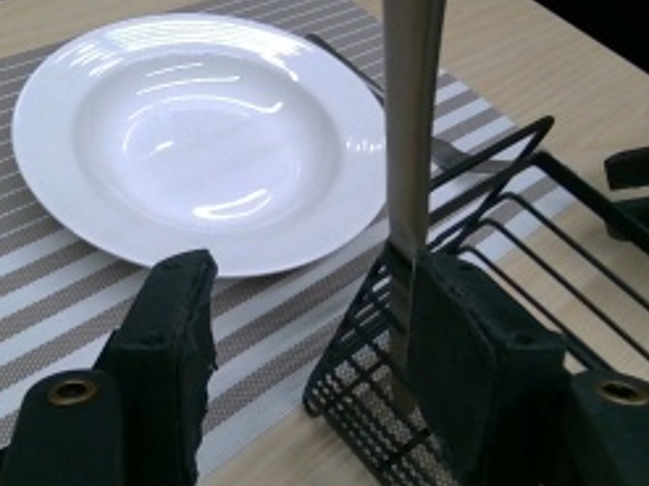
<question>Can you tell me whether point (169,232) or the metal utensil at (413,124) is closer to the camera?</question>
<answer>The metal utensil at (413,124)</answer>
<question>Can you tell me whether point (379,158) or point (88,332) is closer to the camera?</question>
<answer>Point (88,332)</answer>
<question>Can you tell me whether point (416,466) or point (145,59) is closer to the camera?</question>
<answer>Point (416,466)</answer>
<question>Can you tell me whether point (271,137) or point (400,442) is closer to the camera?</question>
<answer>Point (400,442)</answer>
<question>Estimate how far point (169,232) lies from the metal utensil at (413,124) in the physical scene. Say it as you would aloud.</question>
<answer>Eighteen centimetres</answer>
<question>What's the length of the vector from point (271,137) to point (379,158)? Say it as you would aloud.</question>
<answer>Seven centimetres</answer>
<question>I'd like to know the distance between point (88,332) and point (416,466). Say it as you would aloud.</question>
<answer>Sixteen centimetres</answer>
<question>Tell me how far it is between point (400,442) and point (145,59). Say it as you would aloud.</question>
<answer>Twenty-seven centimetres</answer>
